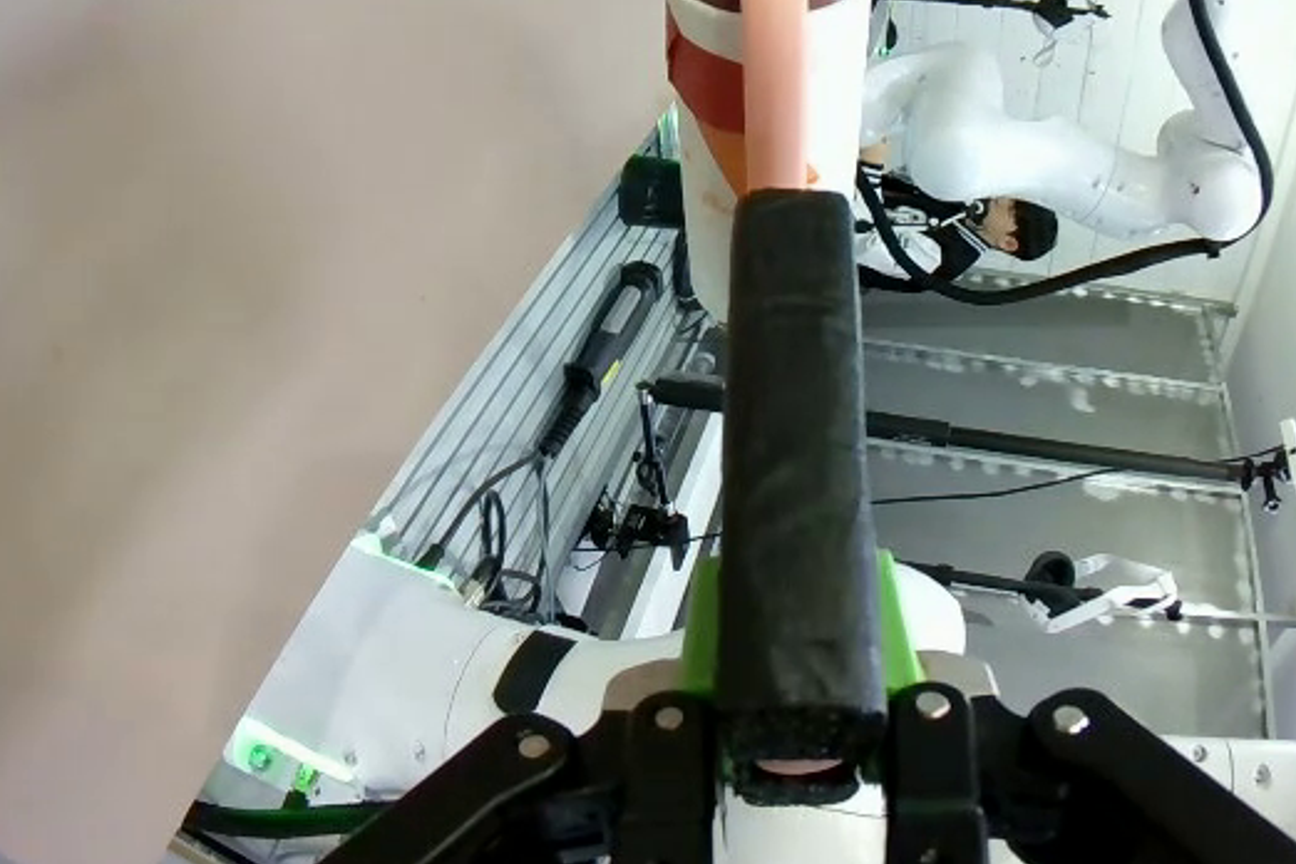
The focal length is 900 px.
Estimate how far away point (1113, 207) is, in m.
0.98
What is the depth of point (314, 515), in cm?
31.6
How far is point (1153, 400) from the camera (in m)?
3.81
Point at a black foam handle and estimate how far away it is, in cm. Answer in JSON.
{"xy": [803, 698], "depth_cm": 9.9}
